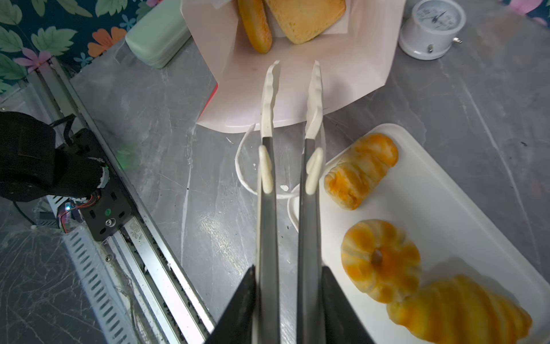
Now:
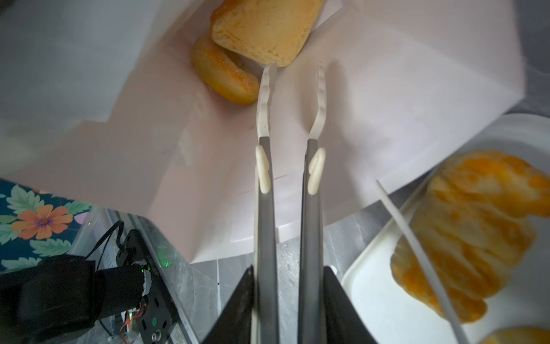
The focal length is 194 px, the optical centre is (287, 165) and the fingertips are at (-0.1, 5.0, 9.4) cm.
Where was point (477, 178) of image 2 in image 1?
[373, 143]
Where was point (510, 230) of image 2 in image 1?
[379, 166]
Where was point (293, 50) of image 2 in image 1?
[304, 36]
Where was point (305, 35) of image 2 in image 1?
[316, 32]
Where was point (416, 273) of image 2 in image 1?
[336, 181]
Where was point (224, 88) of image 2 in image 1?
[251, 27]
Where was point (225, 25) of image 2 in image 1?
out of view
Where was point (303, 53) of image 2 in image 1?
[309, 43]
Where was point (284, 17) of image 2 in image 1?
[310, 9]
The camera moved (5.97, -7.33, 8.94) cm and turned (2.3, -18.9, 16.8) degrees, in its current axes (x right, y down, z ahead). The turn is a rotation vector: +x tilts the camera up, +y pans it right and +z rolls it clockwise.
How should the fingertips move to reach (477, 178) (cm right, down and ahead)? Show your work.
Same point in image 1: (373, 143)
Lens distortion: small
Corrected for the turn = (373, 143) rotated by (-2.3, 18.9, -16.8) degrees = (452, 107)
Parallax in y = 107 - 178 = -71 px
Pixels from centre = 107 - 165 = -58 px
Depth = (focal length * move down - pixels from centre * move ahead) / parallax = (194 * (-7.33) - (-58) * 8.94) / (-71) = (-1422.02 - (-518.52)) / (-71) = -903.5 / (-71) = 12.7 cm
Right of the camera = (x - centre x) * depth / focal length = (477 - 287) * 12.7 / 194 = 12.4 cm
Down from the camera = (y - centre y) * depth / focal length = (178 - 165) * 12.7 / 194 = 0.9 cm
From the fingertips = (right, down, depth) - fingertips = (12.4, 0.9, 12.7) - (-0.1, 5.0, 9.4) = (12.5, -4.1, 3.3) cm
Would the fingertips close on that exact spot? no
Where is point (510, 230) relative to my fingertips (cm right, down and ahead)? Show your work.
Same point in image 1: (379, 166)
Lens distortion: small
Corrected for the turn = (379, 166) rotated by (-2.3, 18.9, -16.8) degrees = (471, 131)
Parallax in y = 131 - 230 = -99 px
Pixels from centre = 131 - 165 = -34 px
Depth = (focal length * move down - pixels from centre * move ahead) / parallax = (194 * (-7.33) - (-34) * 8.94) / (-99) = (-1422.02 - (-303.96)) / (-99) = -1118.06 / (-99) = 11.3 cm
Right of the camera: about 13.1 cm
Down from the camera: about 3.6 cm
From the fingertips = (right, down, depth) - fingertips = (13.1, 3.6, 11.3) - (-0.1, 5.0, 9.4) = (13.2, -1.4, 1.9) cm
Would the fingertips close on that exact spot? no
